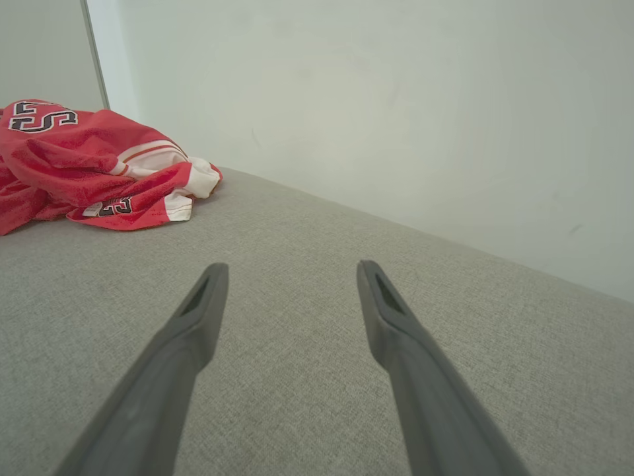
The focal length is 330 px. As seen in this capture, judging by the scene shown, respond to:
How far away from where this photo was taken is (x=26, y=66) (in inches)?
30.74

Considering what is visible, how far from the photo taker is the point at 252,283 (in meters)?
0.24

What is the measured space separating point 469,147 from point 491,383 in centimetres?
36.5

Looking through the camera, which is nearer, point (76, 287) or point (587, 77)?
point (76, 287)

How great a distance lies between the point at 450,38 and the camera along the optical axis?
0.43 m

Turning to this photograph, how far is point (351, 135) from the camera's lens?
0.57 metres

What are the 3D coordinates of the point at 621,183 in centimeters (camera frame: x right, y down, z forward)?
(33.9, -6.1, 36.5)

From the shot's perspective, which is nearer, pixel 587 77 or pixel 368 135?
pixel 587 77

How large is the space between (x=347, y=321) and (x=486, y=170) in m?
0.35

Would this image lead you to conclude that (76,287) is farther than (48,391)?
Yes

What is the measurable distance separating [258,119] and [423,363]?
70.1 cm

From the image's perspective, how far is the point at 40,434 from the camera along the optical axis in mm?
143

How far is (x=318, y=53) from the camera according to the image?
1.844ft

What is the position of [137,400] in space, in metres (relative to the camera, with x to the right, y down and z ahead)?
(-0.038, 0.034, 0.063)

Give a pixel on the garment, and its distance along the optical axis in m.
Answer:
[73, 166], 0.315 m

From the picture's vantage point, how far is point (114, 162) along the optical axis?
1.149 feet

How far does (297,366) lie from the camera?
0.587ft

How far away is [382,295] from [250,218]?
0.28m
